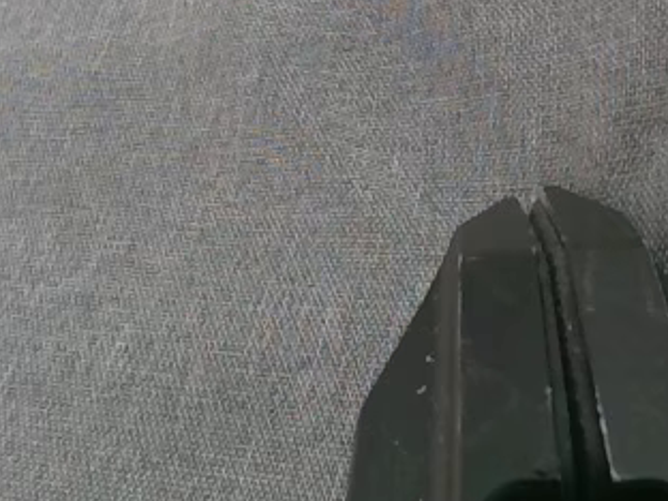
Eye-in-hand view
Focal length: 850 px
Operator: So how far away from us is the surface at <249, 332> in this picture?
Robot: 103 mm, roughly.
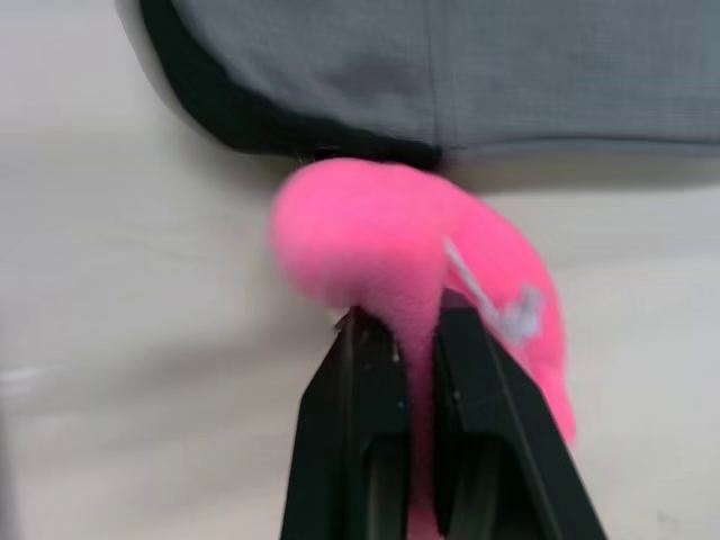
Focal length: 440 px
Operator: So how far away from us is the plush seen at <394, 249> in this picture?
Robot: 72 mm, roughly.
